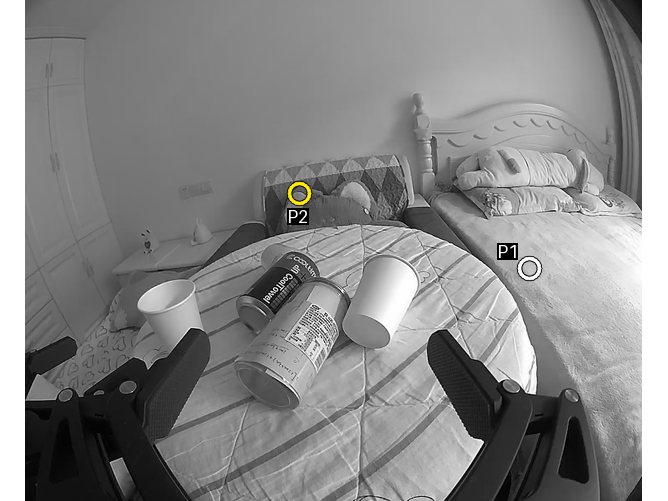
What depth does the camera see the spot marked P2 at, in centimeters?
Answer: 112.1 cm
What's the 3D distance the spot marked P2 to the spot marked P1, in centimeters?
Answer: 93.2 cm
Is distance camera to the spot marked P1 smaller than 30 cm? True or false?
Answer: false
